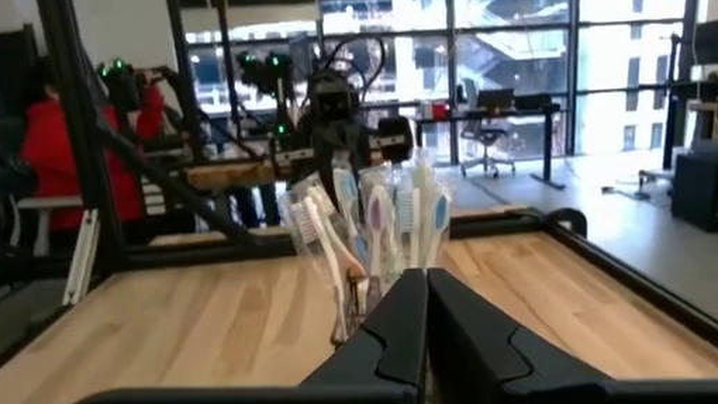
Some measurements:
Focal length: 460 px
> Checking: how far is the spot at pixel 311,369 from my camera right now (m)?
The depth is 0.452 m.
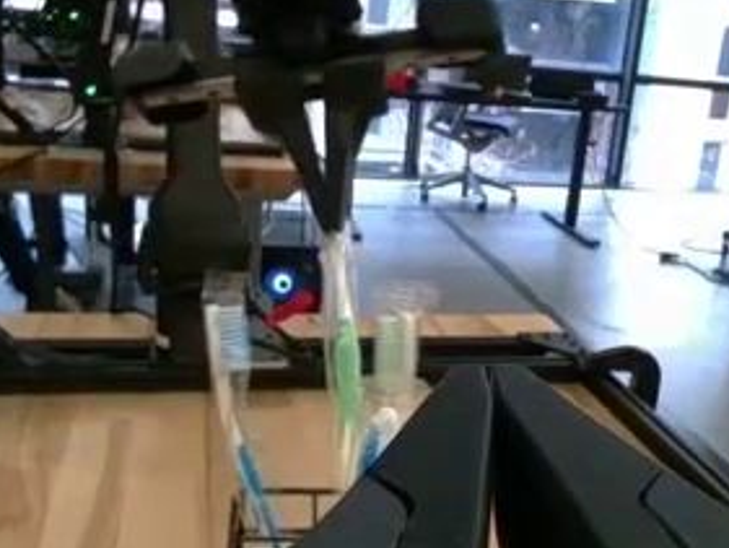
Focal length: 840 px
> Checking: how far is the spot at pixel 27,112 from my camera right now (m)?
The depth is 1.861 m.
